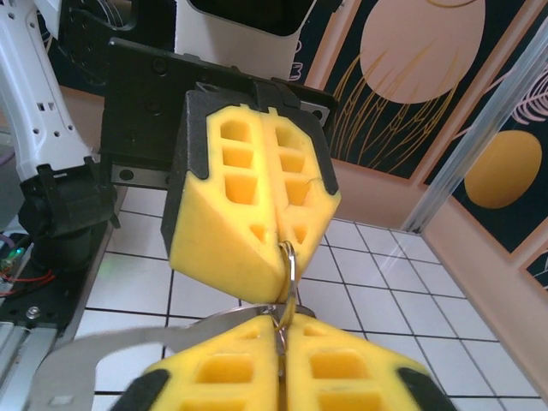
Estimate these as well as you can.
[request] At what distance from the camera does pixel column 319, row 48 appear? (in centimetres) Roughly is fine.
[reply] 64 cm.
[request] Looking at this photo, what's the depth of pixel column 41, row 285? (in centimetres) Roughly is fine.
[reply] 40 cm.
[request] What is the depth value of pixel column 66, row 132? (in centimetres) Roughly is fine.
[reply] 37 cm.
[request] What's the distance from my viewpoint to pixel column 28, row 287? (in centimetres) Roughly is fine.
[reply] 40 cm.
